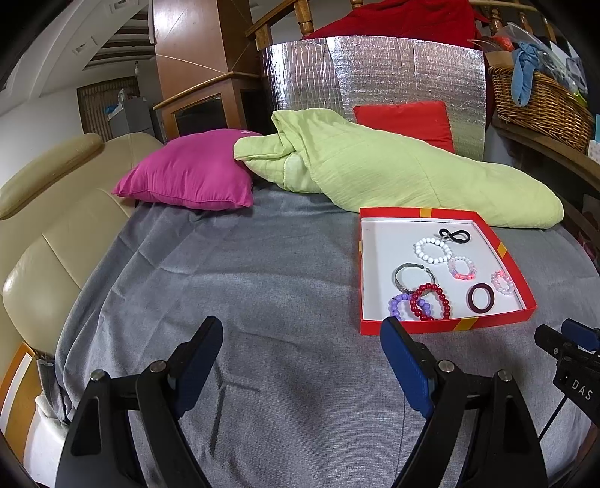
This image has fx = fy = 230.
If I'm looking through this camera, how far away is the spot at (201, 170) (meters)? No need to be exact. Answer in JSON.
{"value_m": 0.51}
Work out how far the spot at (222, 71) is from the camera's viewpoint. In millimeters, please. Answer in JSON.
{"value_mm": 650}
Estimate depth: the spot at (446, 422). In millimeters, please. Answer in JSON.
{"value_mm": 42}
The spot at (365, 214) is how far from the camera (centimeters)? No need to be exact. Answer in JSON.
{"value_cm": 44}
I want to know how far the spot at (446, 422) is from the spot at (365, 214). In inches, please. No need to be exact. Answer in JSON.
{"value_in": 17}
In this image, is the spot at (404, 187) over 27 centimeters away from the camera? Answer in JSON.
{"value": true}
